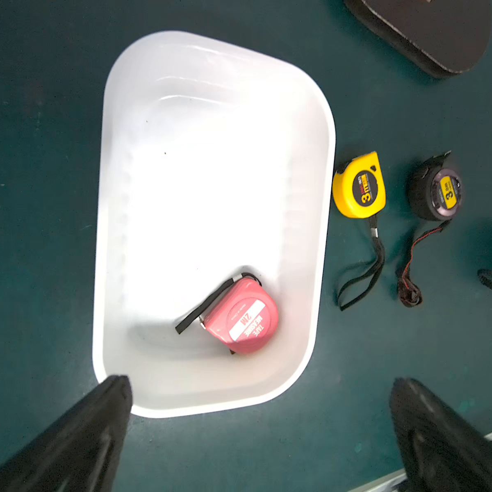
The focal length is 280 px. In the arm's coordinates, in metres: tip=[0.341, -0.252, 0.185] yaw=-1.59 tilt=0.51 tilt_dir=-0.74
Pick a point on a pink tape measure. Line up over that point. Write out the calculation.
Pink tape measure: at (242, 318)
Going straight down, the gripper lands at: (197, 281)
Error right in the picture ~ 0.037 m
Error up in the picture ~ -0.031 m
Picture right, in the arm's axes = (cos(yaw), sin(yaw)) = (cos(-1.59), sin(-1.59)) = (-0.019, -1.000)
Picture up, in the arm's axes = (-sin(yaw), cos(yaw)) = (1.000, -0.019)
Move = error right * picture right + error up * picture up = 0.037 * (-0.019, -1.000) + (-0.031) * (1.000, -0.019) = (-0.032, -0.036) m
New position = tip + move = (0.341, -0.252) + (-0.032, -0.036) = (0.309, -0.288) m
Distance to move = sqrt((-0.032)**2 + (-0.036)**2) = 0.048 m
Lined up already (within 0.02 m)? 0.048 >= 0.02, so no
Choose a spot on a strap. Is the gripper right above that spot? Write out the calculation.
Strap: at (229, 282)
Going straight down, the gripper lands at: (197, 281)
Error right in the picture ~ 0.028 m
Error up in the picture ~ -0.002 m
Picture right, in the arm's axes = (cos(yaw), sin(yaw)) = (cos(-1.59), sin(-1.59)) = (-0.019, -1.000)
Picture up, in the arm's axes = (-sin(yaw), cos(yaw)) = (1.000, -0.019)
Move = error right * picture right + error up * picture up = 0.028 * (-0.019, -1.000) + (-0.002) * (1.000, -0.019) = (-0.003, -0.028) m
New position = tip + move = (0.341, -0.252) + (-0.003, -0.028) = (0.338, -0.280) m
Distance to move = sqrt((-0.003)**2 + (-0.028)**2) = 0.028 m
Lined up (within 0.02 m)? 0.028 >= 0.02, so no
